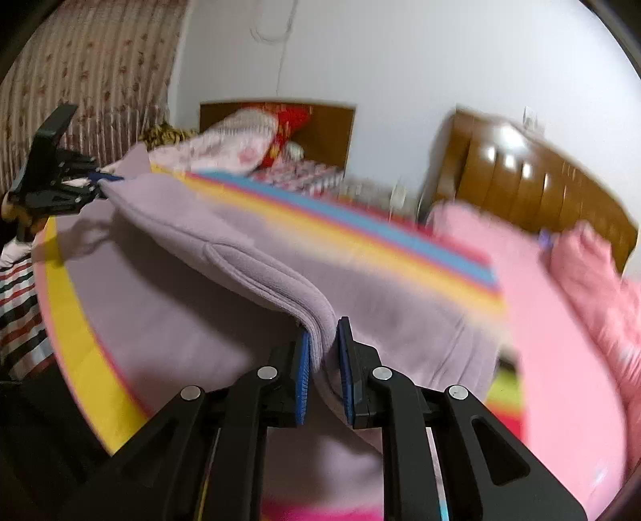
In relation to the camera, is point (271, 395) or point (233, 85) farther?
point (233, 85)

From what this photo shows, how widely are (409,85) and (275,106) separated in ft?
2.83

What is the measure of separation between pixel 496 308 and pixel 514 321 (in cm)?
19.6

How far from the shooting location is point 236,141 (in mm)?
1170

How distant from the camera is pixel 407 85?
1104mm

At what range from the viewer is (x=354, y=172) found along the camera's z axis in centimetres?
151.5

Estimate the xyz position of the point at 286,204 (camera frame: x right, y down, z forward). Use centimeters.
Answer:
(-7.2, -12.5, 49.1)

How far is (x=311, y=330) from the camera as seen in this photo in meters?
0.10

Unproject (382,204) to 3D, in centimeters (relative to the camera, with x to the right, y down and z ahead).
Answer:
(30.3, -30.1, 118.3)

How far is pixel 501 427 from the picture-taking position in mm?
41

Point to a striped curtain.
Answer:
(80, 80)

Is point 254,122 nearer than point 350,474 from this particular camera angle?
No

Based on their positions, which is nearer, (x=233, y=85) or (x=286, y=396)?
(x=286, y=396)

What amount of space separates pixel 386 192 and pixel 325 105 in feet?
2.26

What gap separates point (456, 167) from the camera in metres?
1.14

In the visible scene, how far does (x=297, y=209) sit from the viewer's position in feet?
1.55

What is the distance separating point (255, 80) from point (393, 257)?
1839mm

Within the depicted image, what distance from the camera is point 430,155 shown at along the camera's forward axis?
4.141 ft
